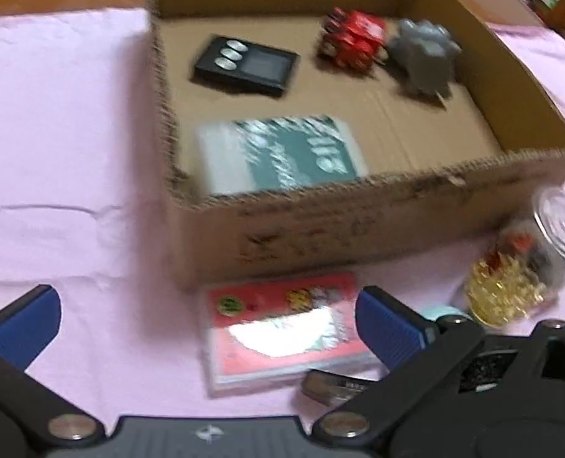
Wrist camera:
Order the flat red glossy packet located at column 286, row 332 and the red blocky toy located at column 353, row 36 by distance to the camera: which is closest?
flat red glossy packet
Quick one: depth of the open corrugated cardboard box located at column 338, row 223 in centimetres? Just the number.
21.0
From where the camera stands, is the pink cloth located at column 15, row 135 or the spot at column 347, row 218 closer?
spot at column 347, row 218
At what distance from the camera does the spot at column 370, row 404 appear in centimetres? Just the number.
7.1
How far off is the jar located at column 536, row 260 from whoever took this picture in centimetres? Just the number.
18.7
Find how much deeper the spot at column 37, row 148 is than the spot at column 495, row 277 in this image. Give it in centimetres. Just the number.
4.9
Report the depth value at the spot at column 351, row 153. Give it in centimetres. Just the number.
23.3
closer to camera: the spot at column 540, row 126 or the spot at column 10, row 29?
spot at column 540, row 126
